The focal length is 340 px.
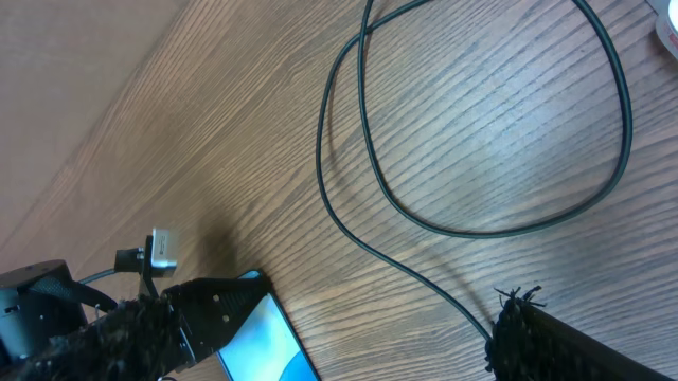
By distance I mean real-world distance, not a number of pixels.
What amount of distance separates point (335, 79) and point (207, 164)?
7.74 inches

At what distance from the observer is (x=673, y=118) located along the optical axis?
214 millimetres

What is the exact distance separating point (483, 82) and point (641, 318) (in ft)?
0.64

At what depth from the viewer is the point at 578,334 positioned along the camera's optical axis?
0.232 feet

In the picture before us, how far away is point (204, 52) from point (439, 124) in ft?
0.95

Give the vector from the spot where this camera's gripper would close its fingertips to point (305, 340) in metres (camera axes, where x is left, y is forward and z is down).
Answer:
(0.032, 0.273, 0.128)

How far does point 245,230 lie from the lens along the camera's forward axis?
397mm

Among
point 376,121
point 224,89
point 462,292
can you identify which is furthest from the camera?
point 224,89

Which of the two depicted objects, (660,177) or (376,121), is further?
(376,121)

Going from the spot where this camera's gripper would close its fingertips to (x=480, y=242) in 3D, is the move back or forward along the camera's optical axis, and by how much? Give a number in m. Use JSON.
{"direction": "forward", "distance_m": 0.181}

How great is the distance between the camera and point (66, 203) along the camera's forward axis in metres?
0.60

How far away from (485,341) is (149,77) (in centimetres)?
49.7

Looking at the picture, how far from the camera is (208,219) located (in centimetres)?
42.6

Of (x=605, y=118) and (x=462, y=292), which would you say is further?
(x=462, y=292)

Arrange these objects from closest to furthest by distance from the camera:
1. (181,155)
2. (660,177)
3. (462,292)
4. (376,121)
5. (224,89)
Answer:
(660,177) < (462,292) < (376,121) < (224,89) < (181,155)

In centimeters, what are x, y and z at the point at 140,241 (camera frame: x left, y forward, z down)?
(28.6, 50.1, 7.8)

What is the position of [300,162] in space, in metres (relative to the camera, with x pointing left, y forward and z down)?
(0.036, 0.353, -0.027)

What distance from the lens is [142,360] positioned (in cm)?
8.2

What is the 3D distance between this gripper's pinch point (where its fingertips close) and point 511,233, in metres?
0.21

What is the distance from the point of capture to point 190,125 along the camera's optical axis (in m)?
0.43

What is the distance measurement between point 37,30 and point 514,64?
0.47 metres

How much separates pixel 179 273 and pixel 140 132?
0.669ft

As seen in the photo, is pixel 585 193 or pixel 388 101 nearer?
pixel 585 193

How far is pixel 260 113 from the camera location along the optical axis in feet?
1.22

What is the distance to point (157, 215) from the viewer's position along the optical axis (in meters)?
0.48

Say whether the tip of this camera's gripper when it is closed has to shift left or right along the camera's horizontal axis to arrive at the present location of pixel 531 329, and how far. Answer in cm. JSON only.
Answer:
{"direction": "right", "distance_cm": 4.6}

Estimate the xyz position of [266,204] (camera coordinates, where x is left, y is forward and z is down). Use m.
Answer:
(0.076, 0.379, 0.017)
